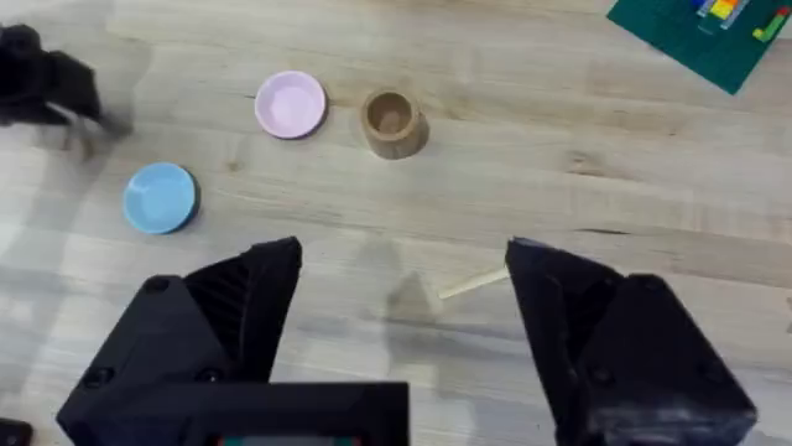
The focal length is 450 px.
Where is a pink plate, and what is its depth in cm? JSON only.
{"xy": [291, 102], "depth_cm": 50.8}
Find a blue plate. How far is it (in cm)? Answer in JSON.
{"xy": [162, 197], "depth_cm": 49.7}
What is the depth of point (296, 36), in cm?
52.8
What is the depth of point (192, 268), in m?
0.49
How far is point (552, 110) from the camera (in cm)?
49.3
